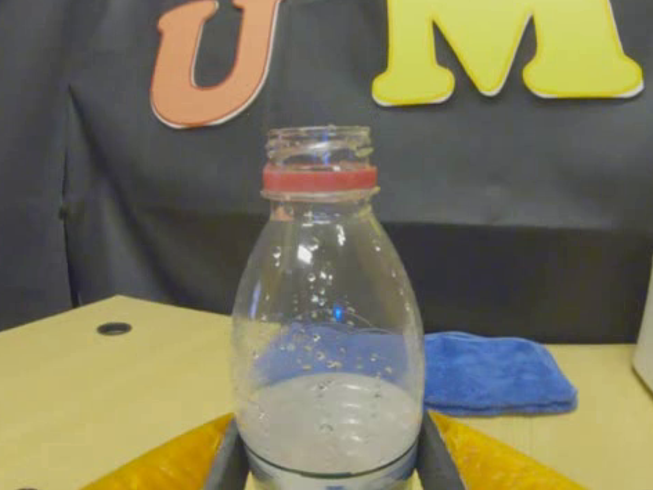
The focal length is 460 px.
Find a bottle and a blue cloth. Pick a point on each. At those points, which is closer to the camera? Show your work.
Bottle: pixel (327, 321), depth: about 11.2 cm
Blue cloth: pixel (493, 374), depth: about 41.2 cm
Depths: 11.2 < 41.2
Closer to the camera: bottle
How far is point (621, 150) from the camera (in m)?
0.448
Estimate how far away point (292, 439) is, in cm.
11.5
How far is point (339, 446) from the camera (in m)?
0.113
